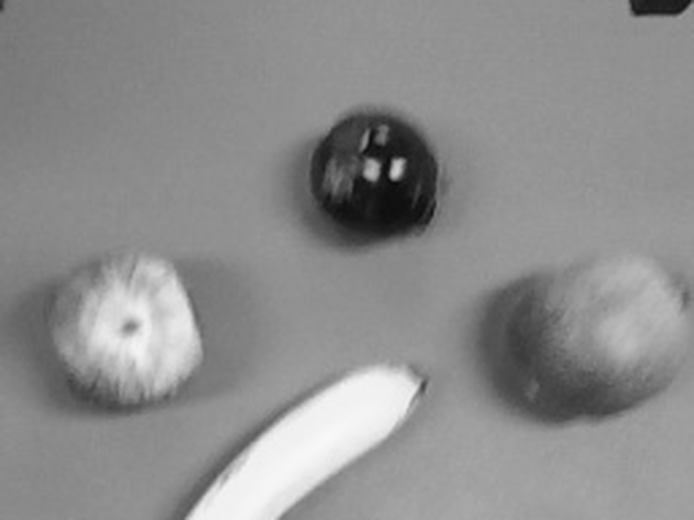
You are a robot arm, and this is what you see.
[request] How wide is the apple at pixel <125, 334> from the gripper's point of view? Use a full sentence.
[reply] The breadth of the apple at pixel <125, 334> is about 6.3 centimetres.
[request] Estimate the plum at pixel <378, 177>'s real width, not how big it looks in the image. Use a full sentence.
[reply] To fit around the plum at pixel <378, 177>, the fingers should spread 5.7 centimetres.
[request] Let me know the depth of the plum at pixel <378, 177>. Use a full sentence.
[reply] The camera sees the plum at pixel <378, 177> at a depth of 47.4 centimetres.
